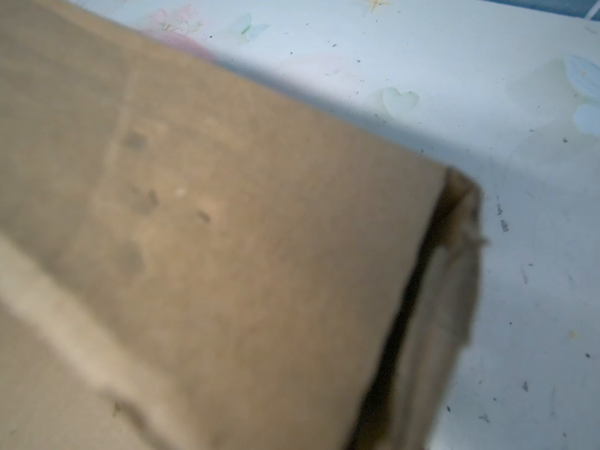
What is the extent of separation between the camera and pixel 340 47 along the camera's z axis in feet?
0.918

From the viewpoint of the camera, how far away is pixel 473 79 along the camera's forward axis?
24.6 centimetres

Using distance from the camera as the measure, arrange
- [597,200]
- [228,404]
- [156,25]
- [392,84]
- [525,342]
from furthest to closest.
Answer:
1. [156,25]
2. [392,84]
3. [597,200]
4. [525,342]
5. [228,404]

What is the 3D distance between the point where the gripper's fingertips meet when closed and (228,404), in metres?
0.045

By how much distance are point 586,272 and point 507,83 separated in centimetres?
16.6

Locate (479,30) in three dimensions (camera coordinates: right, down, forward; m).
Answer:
(0.183, -0.186, 0.267)

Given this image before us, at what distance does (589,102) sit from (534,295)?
17.6 centimetres

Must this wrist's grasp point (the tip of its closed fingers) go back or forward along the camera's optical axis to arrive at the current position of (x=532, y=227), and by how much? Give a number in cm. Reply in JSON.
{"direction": "forward", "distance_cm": 9.8}

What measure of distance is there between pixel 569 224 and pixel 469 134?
9.7 cm

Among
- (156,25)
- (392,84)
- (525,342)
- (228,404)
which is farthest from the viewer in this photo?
(156,25)

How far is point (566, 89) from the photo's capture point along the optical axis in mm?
230

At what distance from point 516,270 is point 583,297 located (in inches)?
1.65

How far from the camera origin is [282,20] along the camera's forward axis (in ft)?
1.006

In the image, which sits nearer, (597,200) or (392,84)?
(597,200)

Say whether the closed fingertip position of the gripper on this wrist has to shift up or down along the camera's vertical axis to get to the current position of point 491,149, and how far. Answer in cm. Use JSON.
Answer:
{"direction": "up", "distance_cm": 11.3}

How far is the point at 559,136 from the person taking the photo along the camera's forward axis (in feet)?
0.705

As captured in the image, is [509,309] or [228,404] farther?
[509,309]

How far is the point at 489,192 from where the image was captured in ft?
0.668

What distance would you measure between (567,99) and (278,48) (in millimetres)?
279

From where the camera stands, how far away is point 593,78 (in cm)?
23.1

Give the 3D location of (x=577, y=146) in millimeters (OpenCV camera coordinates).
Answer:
(227, -61, 210)

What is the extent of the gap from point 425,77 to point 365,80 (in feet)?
0.188

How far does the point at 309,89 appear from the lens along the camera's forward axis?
0.263m

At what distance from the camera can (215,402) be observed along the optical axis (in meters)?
0.114

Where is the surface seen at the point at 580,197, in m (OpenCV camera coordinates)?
(0.215, -0.020, 0.195)

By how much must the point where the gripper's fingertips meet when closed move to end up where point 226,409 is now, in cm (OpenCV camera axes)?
(-3.3, 2.5, 2.2)

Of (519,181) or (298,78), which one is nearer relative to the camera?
(519,181)
